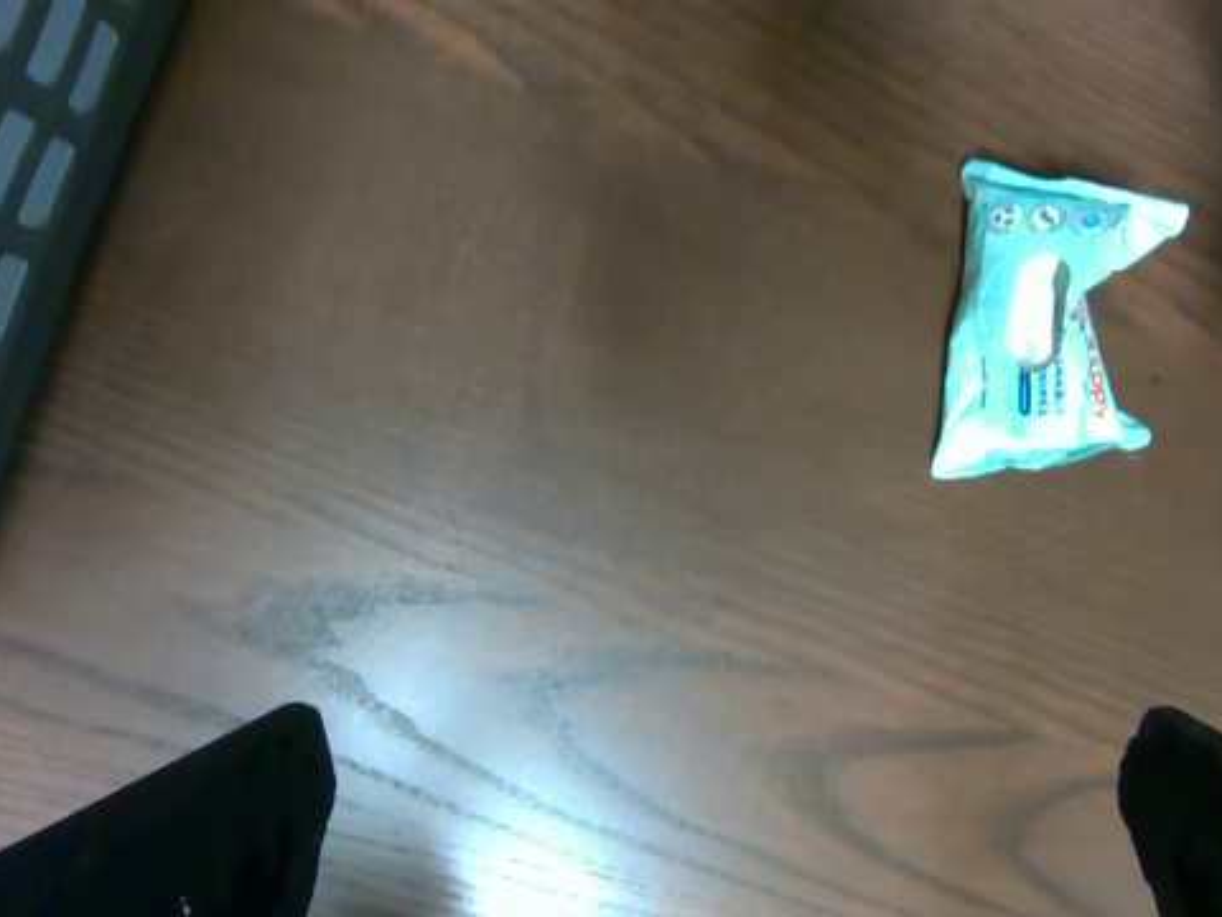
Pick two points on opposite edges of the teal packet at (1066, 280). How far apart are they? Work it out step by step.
True span ≈ 12.1 cm
Edges: (1046, 466), (1077, 180)
Span in pixels = sqrt((1077 - 1046)^2 + (466 - 180)^2) = 288 px
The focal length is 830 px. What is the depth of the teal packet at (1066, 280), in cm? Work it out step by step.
Distance = focal length * true span / span in pixels = 830 * 12.1 / 288 = 34.9 cm
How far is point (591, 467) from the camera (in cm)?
31.9
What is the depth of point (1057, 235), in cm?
33.6
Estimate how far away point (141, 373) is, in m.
0.289
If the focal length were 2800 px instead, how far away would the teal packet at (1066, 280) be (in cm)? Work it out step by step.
Distance = focal length * true span / span in pixels = 2800 * 12.1 / 288 = 117.6 cm
